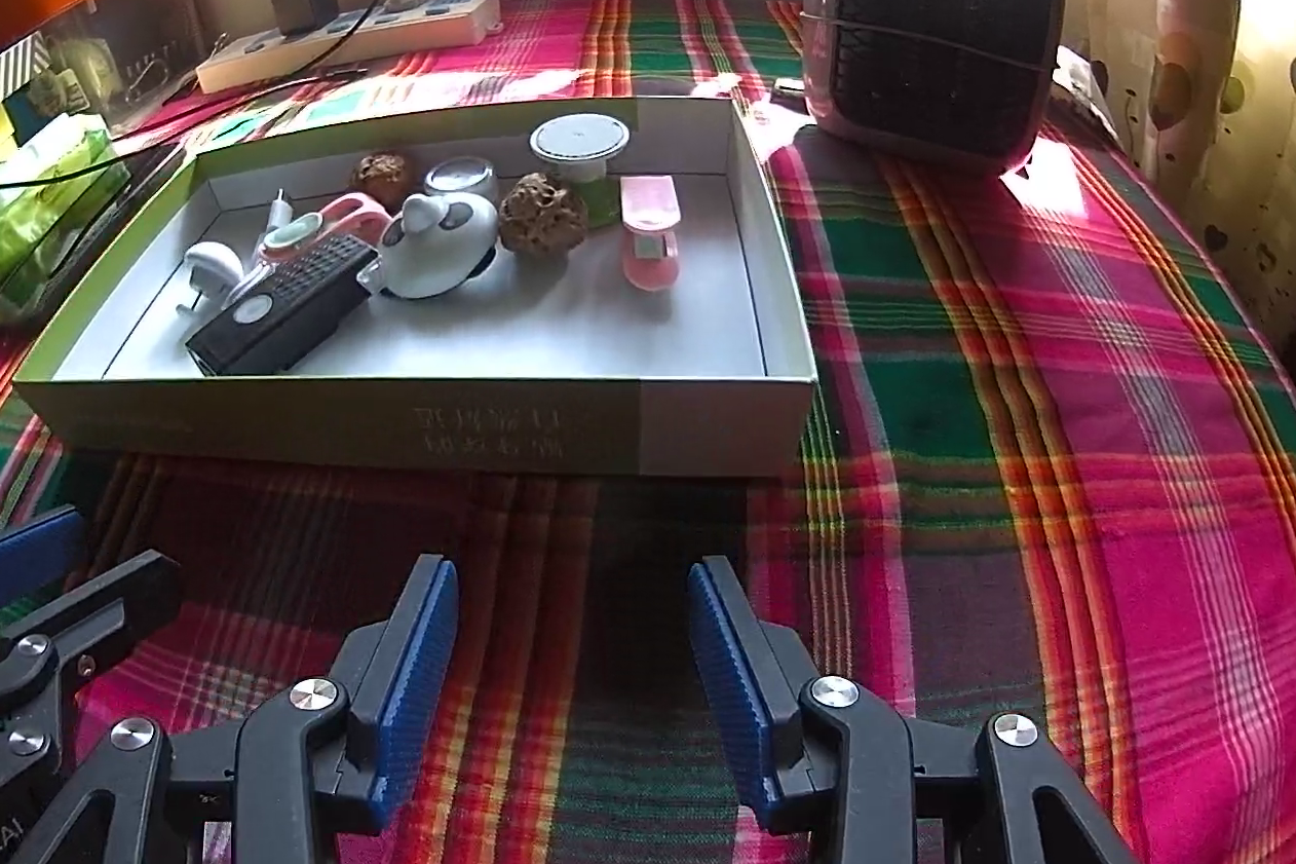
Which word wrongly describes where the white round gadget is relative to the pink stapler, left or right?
Right.
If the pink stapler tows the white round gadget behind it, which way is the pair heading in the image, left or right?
Right.
